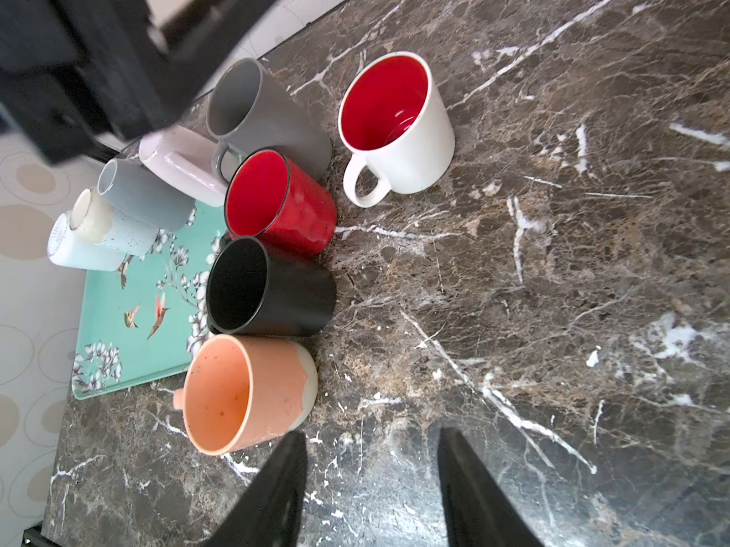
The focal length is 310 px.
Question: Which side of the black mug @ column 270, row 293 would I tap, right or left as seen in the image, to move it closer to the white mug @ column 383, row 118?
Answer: Left.

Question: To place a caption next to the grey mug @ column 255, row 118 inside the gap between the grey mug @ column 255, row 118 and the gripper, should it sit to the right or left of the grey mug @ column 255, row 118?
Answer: Right.

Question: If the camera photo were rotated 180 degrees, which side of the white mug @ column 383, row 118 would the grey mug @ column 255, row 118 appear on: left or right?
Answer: Right.

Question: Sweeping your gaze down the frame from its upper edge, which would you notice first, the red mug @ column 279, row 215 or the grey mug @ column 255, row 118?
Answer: The grey mug.

